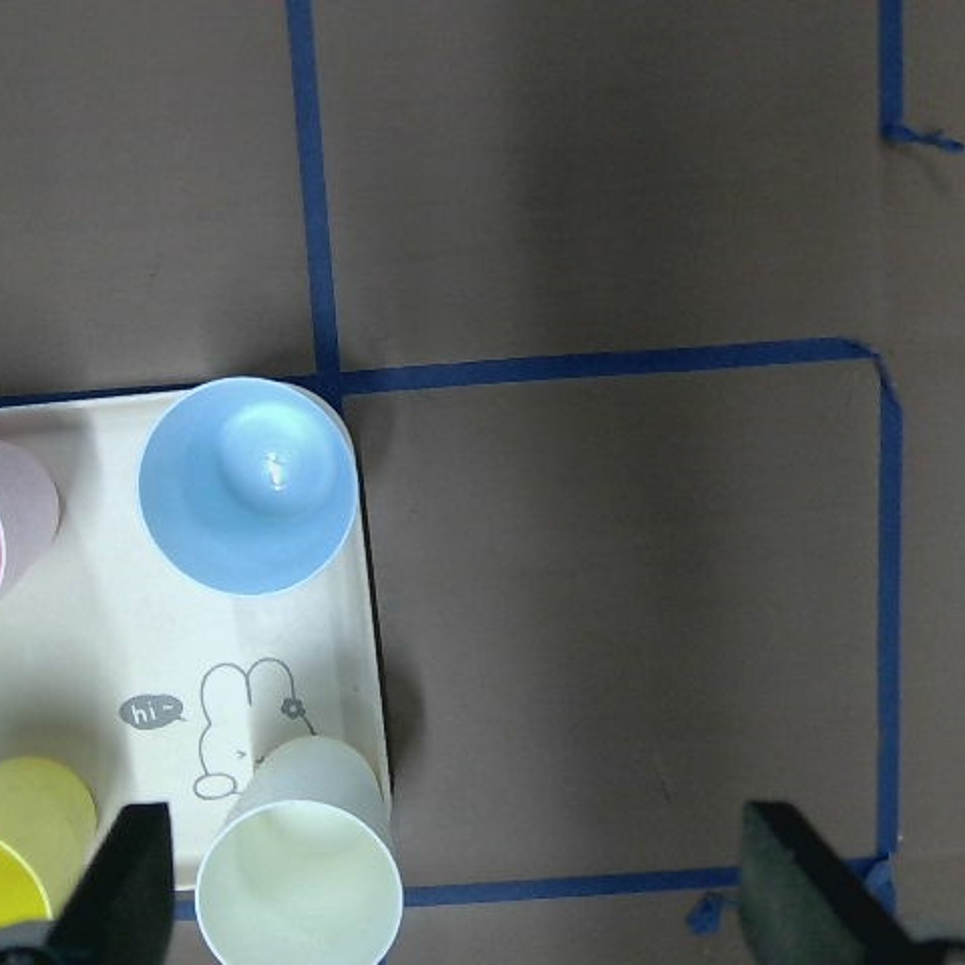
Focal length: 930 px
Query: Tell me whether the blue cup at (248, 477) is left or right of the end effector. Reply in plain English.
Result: The blue cup at (248, 477) is positioned to the gripper's left.
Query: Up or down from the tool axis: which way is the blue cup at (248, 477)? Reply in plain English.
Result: In the gripper's frame, the vertical direction toward the blue cup at (248, 477) is up.
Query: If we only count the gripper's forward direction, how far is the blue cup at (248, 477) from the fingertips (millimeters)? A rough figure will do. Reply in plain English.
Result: Projected onto the approach axis, the distance from the fingertips to the blue cup at (248, 477) comes to 248mm.
